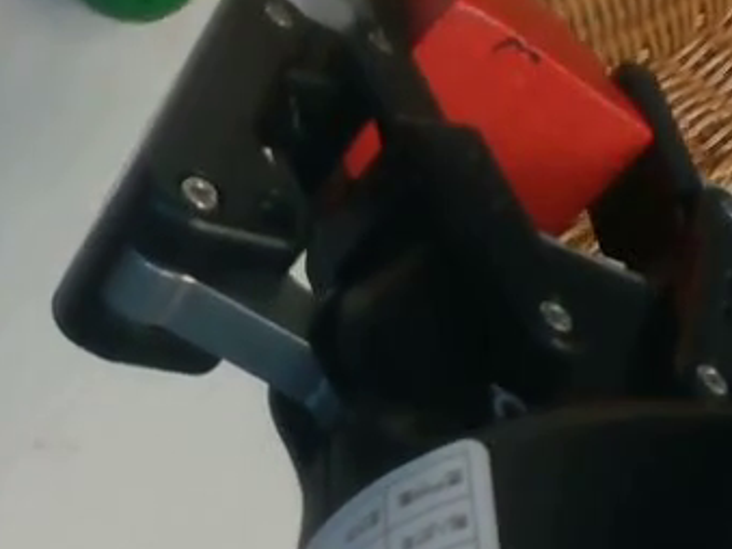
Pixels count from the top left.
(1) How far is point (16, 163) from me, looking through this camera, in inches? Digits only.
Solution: 16.7
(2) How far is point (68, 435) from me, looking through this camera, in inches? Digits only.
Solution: 20.0
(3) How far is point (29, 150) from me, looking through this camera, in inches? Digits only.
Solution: 16.7
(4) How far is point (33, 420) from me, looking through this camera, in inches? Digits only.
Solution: 19.5
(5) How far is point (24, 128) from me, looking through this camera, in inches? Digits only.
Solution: 16.4
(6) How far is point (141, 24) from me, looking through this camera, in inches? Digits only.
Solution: 16.3
